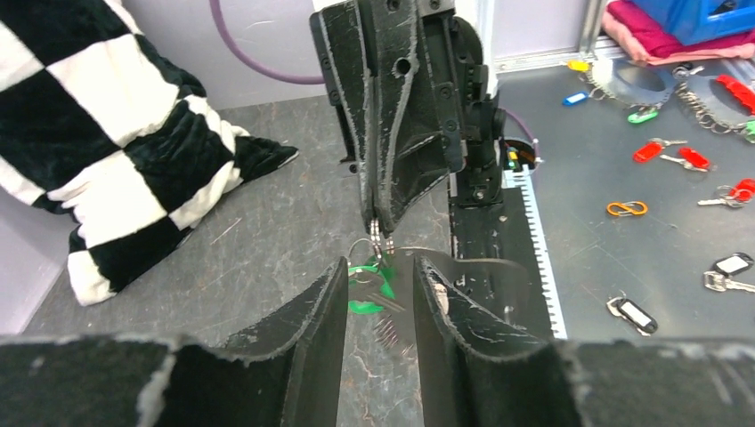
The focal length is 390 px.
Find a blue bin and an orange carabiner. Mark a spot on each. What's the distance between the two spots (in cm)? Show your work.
Blue bin: pixel (685, 18), depth ≈ 67.9 cm
Orange carabiner: pixel (620, 208), depth ≈ 55.2 cm
Offset in the image plane ≈ 39.3 cm
Depth offset = 67.9 − 55.2 = 12.7 cm
Straight-line distance = √(offset in the image plane² + depth offset²) = √(39.3² + 12.7²) = 41.3 cm
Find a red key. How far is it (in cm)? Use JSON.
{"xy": [695, 159], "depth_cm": 57.4}
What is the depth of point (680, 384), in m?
0.031
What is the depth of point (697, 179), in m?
0.559
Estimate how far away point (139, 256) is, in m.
0.622
